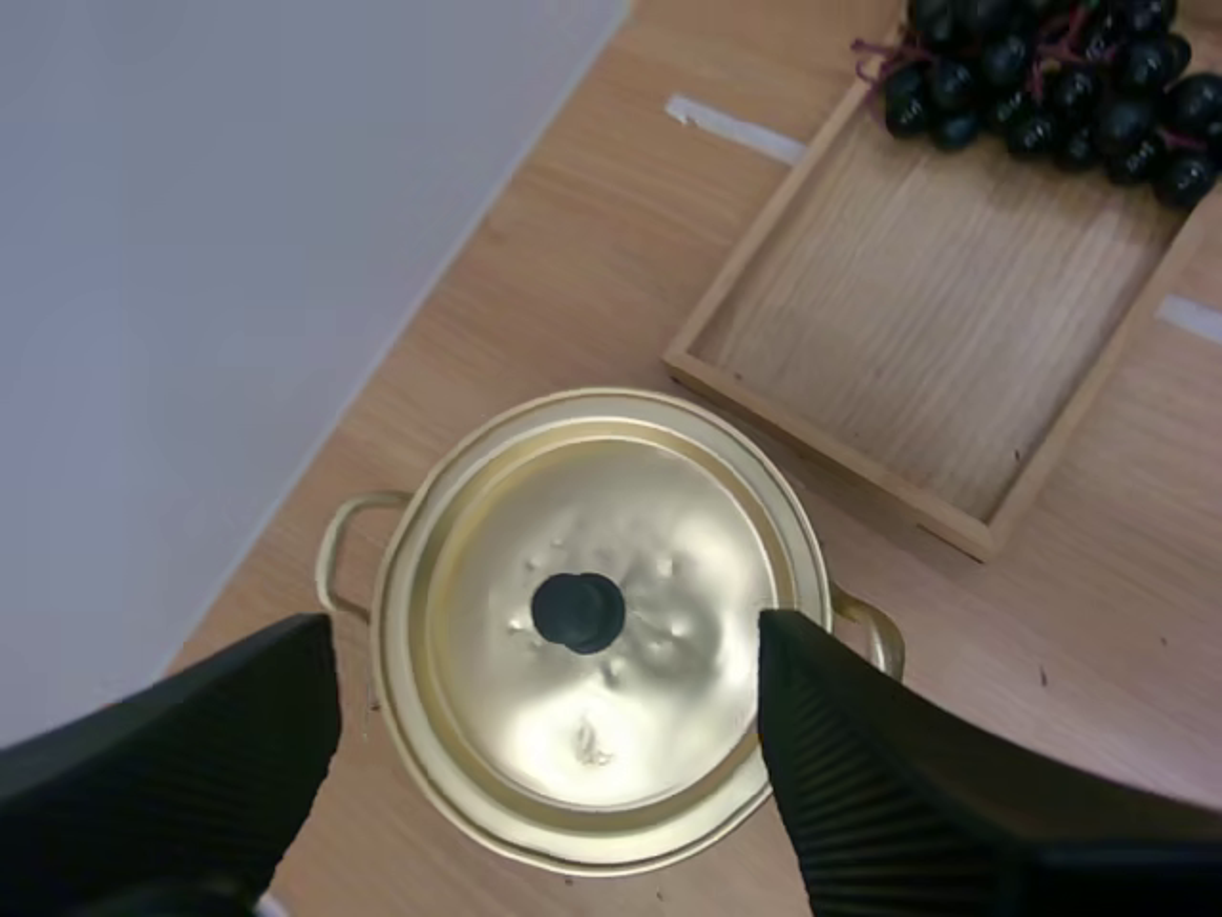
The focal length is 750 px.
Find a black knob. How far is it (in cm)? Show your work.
Pixel: (575, 606)
Edges: (578, 575), (578, 652)
Apparent size = 652 − 575 = 77 px
Actual size ≈ 2.5 cm
Distance = focal length × actual size / apparent size = 750 × 2.5 / 77 = 24.4 cm
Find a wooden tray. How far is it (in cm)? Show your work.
Pixel: (923, 314)
Edges: (788, 178), (1100, 386)
Apparent size = √((1100 − 788)² + (386 − 178)²) = 375 px
Actual size ≈ 15.7 cm
Distance = focal length × actual size / apparent size = 750 × 15.7 / 375 = 31.4 cm
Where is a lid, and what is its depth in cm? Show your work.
Pixel: (583, 568)
Edges: (510, 855), (676, 399)
Apparent size = √((676 − 510)² + (855 − 399)²) = 485 px
Actual size ≈ 16.9 cm
Distance = focal length × actual size / apparent size = 750 × 16.9 / 485 = 26.1 cm
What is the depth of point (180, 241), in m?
0.280
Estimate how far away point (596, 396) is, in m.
0.284
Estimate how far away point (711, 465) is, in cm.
27.0
